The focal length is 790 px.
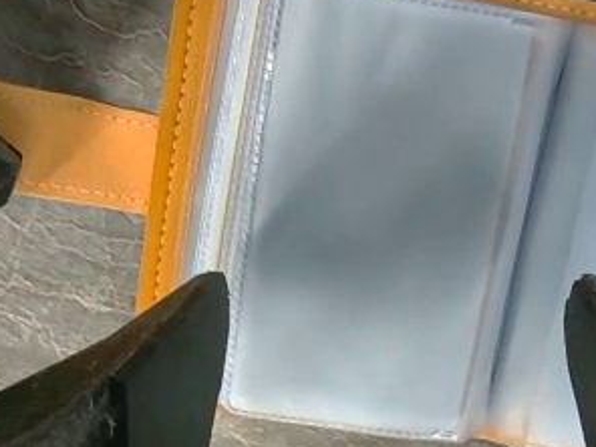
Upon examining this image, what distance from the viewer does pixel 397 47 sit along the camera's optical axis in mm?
156

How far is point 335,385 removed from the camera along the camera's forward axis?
173 mm

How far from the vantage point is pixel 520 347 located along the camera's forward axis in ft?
0.563

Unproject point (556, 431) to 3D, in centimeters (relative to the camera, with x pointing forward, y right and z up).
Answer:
(17.1, 5.8, -4.7)

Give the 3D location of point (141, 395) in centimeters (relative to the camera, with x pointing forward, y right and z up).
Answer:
(10.4, -1.9, -2.2)

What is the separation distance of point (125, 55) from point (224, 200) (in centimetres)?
3.7

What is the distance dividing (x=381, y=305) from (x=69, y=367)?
0.078 metres

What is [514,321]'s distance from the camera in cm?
17.0

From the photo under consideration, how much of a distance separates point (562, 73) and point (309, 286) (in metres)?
0.069

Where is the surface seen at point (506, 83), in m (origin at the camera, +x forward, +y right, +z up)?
(0.156, 0.042, 0.028)

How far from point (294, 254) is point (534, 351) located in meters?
0.058

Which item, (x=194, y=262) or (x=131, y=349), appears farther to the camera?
(x=194, y=262)

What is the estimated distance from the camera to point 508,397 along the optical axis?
174 millimetres

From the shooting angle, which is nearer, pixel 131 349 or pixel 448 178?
pixel 131 349

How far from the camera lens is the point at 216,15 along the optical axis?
0.526 feet

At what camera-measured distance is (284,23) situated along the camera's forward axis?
6.19 inches

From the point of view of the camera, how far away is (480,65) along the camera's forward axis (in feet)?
0.511

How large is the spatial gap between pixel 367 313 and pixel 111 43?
77mm

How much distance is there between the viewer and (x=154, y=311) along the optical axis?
0.424 feet

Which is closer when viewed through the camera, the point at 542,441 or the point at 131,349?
the point at 131,349
